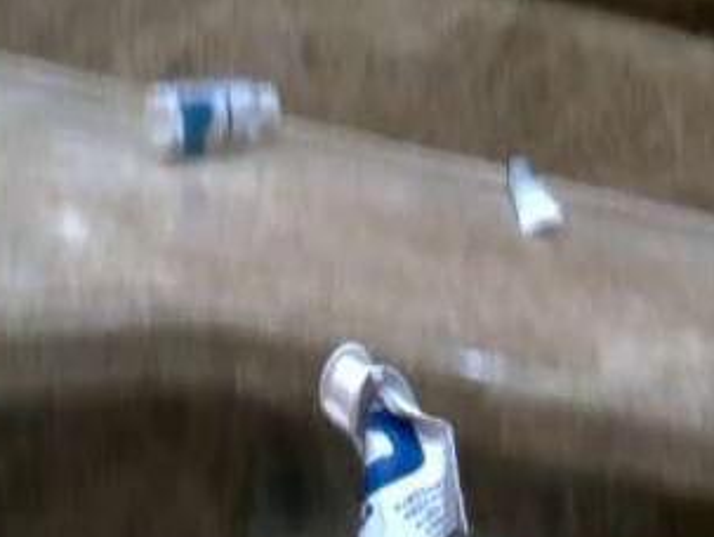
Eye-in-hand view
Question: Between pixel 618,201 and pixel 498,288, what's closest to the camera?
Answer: pixel 498,288

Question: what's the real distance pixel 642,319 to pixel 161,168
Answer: 0.343 metres

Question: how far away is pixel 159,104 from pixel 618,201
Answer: 0.419 metres

